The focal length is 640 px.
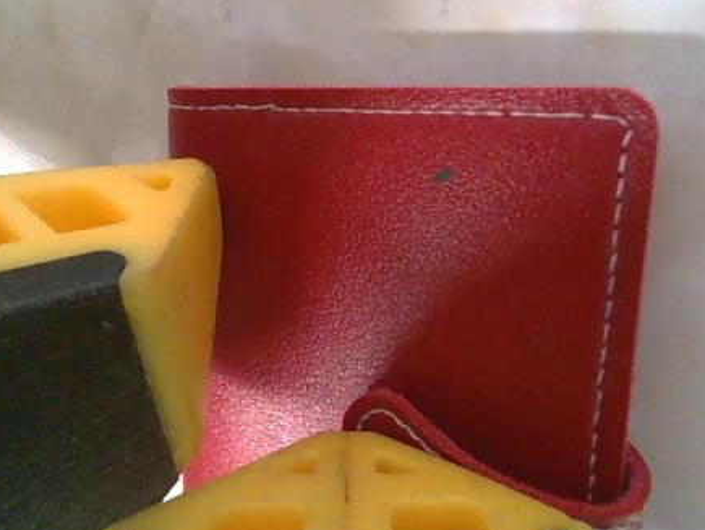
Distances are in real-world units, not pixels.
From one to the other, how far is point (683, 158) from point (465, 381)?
4.0cm

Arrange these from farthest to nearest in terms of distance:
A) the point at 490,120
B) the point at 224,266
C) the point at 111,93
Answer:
the point at 111,93 > the point at 224,266 > the point at 490,120

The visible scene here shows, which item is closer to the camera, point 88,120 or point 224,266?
point 224,266

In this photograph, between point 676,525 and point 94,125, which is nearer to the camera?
point 676,525

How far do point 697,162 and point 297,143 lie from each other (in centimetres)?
5.3

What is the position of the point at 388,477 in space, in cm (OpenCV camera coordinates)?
(0.4, 2.5, 7.7)

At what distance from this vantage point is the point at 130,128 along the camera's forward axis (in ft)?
0.417

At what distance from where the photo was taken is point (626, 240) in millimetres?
74

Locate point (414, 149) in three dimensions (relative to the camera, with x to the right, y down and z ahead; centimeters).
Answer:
(0.8, -1.5, 8.4)

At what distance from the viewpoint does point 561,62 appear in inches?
3.25

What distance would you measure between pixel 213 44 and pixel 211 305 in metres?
0.049

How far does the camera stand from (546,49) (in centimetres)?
8.3

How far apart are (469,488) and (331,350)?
1.23 inches

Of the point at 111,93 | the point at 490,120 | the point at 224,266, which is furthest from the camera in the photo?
the point at 111,93

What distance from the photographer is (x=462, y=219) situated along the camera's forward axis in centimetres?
8.3

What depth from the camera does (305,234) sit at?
0.095 m

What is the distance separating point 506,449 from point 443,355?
1.5 cm

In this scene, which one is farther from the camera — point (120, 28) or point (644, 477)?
point (120, 28)

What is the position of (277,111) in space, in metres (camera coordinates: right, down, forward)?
(-0.011, -0.023, 0.093)

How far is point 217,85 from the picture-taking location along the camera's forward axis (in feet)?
0.370

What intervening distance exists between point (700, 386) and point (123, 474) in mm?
73

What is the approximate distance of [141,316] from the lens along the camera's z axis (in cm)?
6.4

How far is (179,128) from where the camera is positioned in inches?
4.06
